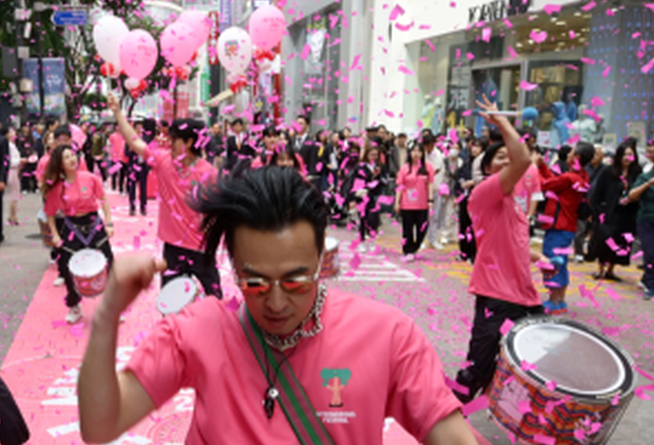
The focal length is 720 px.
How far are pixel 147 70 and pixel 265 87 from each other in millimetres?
15817

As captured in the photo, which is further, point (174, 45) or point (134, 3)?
point (134, 3)

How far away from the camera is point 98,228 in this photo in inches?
282

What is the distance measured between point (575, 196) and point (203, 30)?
21.7 feet

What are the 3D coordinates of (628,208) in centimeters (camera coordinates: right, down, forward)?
(398, -17, 1029)

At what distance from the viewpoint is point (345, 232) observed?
1399 centimetres

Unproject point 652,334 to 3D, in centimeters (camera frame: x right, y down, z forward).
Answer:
(327, 116, 778)

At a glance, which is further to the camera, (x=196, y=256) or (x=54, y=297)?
(x=54, y=297)

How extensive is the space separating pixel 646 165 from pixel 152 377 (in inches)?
402

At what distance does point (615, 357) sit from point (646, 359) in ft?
10.3

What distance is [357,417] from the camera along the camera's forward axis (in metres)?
1.73

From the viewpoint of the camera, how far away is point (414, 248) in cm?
1153

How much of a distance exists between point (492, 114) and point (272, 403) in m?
2.91

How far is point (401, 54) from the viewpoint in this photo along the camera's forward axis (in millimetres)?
23293

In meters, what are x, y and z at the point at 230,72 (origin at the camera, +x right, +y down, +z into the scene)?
(-2.43, -3.67, 17.72)

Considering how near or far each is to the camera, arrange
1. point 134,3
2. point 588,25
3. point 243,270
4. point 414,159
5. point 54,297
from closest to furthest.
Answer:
point 243,270
point 54,297
point 414,159
point 588,25
point 134,3

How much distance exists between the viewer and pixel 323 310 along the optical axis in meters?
1.82

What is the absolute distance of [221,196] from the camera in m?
1.70

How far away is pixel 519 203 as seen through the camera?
16.8 feet

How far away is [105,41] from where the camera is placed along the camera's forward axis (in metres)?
13.1

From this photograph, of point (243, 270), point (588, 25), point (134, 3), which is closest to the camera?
point (243, 270)

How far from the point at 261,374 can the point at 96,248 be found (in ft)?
18.9
